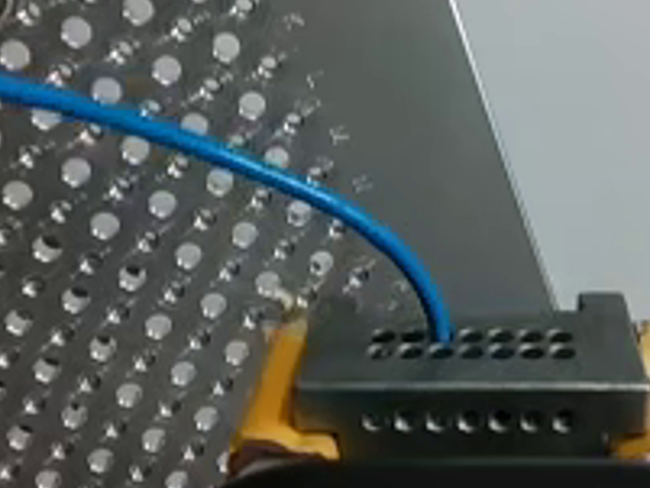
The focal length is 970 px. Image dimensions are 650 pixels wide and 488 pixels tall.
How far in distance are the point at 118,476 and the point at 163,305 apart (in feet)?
0.23

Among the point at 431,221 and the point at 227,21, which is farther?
the point at 431,221

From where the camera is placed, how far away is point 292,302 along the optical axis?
0.35m

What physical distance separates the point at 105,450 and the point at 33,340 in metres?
0.05

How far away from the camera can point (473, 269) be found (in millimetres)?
348

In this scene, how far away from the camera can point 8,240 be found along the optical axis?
33.8cm

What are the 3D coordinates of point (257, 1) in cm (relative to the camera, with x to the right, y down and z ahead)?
(-2.1, -7.7, 31.1)

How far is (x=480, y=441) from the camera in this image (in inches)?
4.44

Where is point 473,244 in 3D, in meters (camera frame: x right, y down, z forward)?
(0.053, 0.000, 0.344)

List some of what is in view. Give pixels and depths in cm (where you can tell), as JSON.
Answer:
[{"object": "blue cable", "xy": [166, 140]}, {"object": "perforated table", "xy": [8, 340], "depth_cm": 35.0}]

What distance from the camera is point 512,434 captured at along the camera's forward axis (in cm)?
11.2

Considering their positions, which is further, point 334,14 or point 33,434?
point 33,434

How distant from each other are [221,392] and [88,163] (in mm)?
95

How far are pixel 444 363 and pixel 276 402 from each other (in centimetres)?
2.1

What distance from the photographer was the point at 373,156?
33.1 cm

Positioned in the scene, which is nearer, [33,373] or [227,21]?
[227,21]

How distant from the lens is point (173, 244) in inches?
13.37

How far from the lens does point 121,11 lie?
31.1cm
